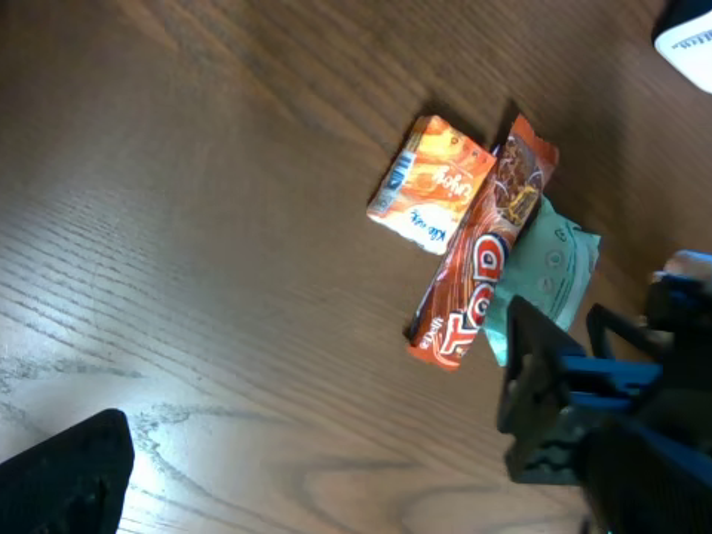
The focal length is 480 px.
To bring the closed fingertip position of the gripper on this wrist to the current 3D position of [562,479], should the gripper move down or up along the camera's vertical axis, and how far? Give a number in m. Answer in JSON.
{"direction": "down", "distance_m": 0.072}

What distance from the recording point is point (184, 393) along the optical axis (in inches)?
12.24

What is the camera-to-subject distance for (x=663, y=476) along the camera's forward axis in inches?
2.88

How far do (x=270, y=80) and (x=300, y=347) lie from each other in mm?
170

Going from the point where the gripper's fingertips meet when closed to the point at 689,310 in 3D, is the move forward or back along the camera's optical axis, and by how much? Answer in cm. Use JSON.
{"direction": "forward", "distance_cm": 8.6}

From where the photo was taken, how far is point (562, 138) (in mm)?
349

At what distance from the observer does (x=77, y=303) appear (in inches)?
11.00

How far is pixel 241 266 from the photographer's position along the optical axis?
302 millimetres

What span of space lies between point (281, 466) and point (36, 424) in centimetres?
15.8

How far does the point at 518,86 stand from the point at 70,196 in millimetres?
289

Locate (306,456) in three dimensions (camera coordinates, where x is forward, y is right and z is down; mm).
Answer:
(349, -36, 137)

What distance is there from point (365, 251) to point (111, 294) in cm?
15.8

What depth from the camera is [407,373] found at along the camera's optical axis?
357 millimetres

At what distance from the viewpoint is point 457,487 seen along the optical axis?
39.9 cm

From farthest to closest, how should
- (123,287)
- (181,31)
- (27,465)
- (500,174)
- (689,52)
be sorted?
(689,52) → (500,174) → (123,287) → (181,31) → (27,465)

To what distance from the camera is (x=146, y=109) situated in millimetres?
266

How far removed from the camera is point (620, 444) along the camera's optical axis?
0.085m

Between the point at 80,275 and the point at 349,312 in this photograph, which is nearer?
the point at 80,275

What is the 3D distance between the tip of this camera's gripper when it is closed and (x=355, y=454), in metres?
0.287

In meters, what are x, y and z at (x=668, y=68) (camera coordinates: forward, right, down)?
(0.362, 0.237, -0.151)

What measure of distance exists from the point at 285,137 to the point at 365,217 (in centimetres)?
7.2

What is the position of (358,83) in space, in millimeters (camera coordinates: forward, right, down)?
(297, 1, -113)

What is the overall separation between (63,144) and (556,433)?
28.8cm

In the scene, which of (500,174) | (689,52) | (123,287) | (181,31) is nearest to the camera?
(181,31)

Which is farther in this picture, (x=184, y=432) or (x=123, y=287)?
(x=184, y=432)

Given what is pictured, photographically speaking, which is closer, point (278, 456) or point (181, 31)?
point (181, 31)

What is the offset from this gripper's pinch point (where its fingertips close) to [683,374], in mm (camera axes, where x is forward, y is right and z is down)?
(93, 130, 8)
